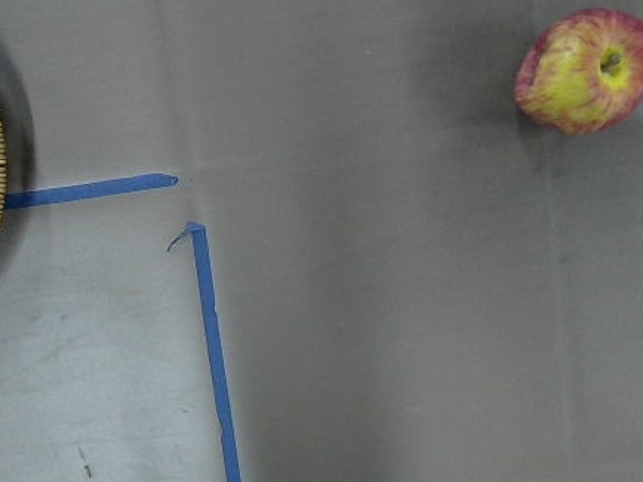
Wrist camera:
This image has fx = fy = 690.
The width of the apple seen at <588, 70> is 69 mm.
